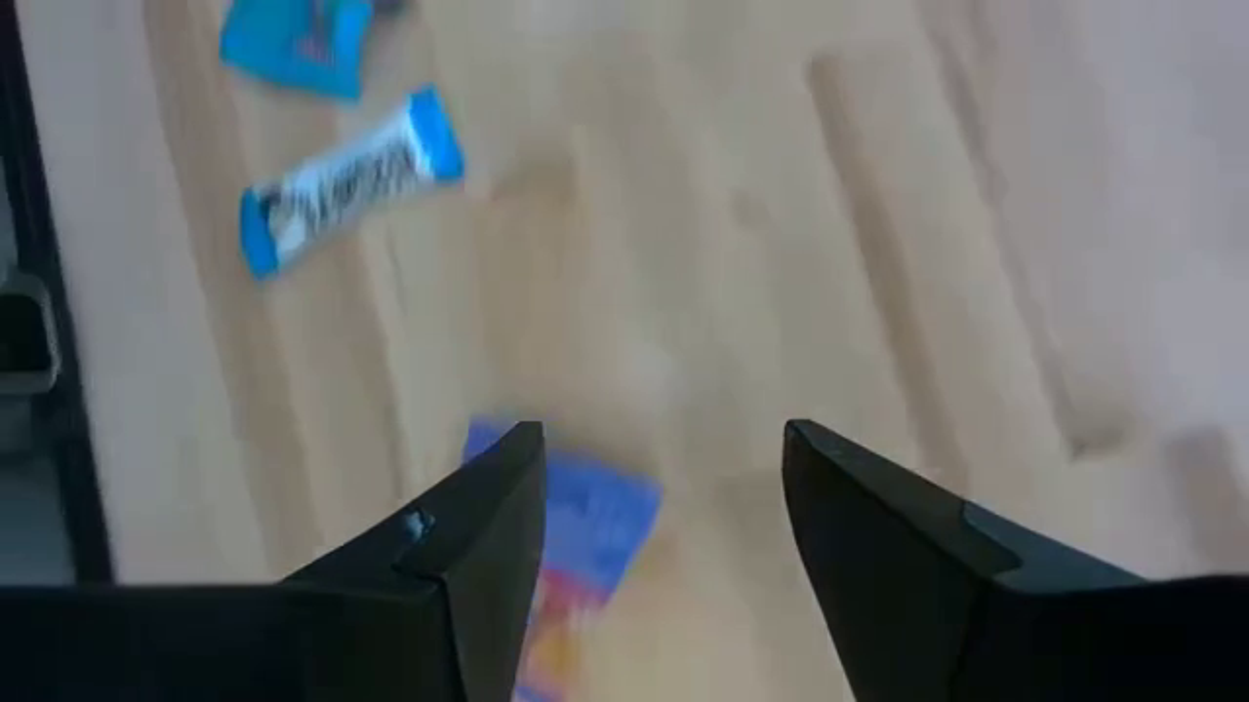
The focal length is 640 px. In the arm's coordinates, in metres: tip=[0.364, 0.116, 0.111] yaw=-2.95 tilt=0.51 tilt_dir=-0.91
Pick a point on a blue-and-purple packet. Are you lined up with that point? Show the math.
Blue-and-purple packet: at (576, 537)
Going straight down, the gripper lands at: (735, 430)
Error right in the image ≈ -0.053 m
Error up in the image ≈ -0.037 m
Image right, in the arm's axes = (cos(yaw), sin(yaw)) = (cos(-2.95), sin(-2.95)) = (-0.982, -0.190)
Image up, in the arm's axes = (-sin(yaw), cos(yaw)) = (0.190, -0.982)
Move = error right × image right + error up × image up = -0.053 × (-0.982, -0.190) + (-0.037) × (0.190, -0.982) = (0.045, 0.046) m
Target = tip + move = (0.364, 0.116) + (0.045, 0.046) = (0.409, 0.162) m
Distance to move = √(0.045² + 0.046²) = 0.064 m
Lined up (within 0.02 m)? 0.064 ≥ 0.02, so no
